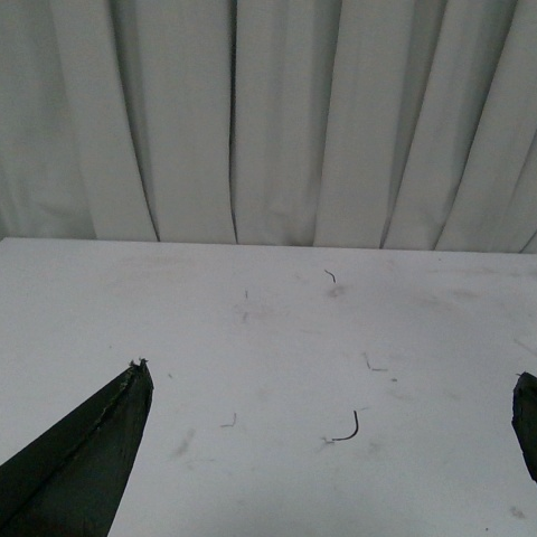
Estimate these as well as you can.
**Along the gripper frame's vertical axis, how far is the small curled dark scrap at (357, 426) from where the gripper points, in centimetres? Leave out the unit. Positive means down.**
25.8

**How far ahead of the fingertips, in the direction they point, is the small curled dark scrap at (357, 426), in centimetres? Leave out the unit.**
20.9

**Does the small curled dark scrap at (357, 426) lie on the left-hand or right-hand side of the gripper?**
right

